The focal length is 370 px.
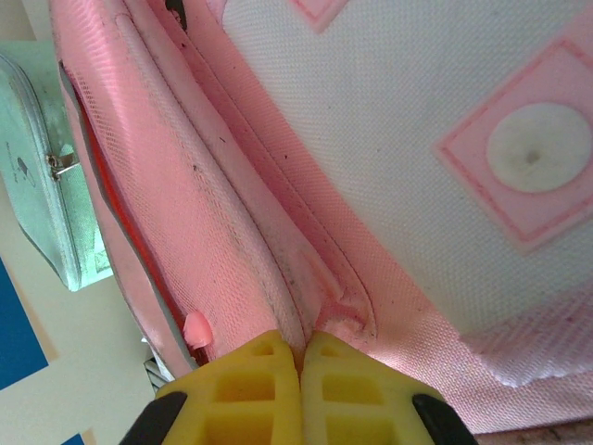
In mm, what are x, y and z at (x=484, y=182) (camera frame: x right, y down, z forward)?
(40, -9, 76)

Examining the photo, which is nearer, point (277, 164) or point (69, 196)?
point (277, 164)

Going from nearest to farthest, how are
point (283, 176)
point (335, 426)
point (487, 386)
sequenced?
point (335, 426) < point (487, 386) < point (283, 176)

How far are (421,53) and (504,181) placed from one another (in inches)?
1.26

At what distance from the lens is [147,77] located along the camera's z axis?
0.349 feet

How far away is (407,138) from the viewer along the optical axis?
0.084 m

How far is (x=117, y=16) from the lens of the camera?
0.110 meters

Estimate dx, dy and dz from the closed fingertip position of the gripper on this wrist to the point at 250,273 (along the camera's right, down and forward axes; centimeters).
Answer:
(-1.3, -2.0, 0.2)

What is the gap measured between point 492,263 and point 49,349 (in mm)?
654

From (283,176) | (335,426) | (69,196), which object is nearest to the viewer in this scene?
(335,426)

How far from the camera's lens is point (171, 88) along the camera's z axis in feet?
0.348

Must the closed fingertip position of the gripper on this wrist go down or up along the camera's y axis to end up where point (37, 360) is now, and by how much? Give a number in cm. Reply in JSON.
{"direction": "down", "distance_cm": 17.2}

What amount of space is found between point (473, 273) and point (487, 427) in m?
0.043

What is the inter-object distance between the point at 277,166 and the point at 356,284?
4.3 cm

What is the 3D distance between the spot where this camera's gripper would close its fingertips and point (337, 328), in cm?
1.5

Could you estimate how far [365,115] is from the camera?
0.088 metres

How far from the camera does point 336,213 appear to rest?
0.346ft

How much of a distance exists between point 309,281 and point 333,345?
1.7cm

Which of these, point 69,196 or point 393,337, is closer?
point 393,337

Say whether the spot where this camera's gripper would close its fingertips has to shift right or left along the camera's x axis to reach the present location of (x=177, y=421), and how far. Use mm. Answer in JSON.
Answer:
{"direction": "left", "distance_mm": 20}

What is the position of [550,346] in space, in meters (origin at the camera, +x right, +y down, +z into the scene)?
(0.054, 0.026, 0.076)

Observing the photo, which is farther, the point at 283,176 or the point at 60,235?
the point at 60,235

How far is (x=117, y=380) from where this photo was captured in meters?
0.621

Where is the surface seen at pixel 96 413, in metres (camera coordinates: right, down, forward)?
(-0.329, 0.316, 0.598)

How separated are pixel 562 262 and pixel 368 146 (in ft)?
0.157

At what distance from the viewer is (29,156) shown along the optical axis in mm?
368

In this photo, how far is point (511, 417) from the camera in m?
0.088
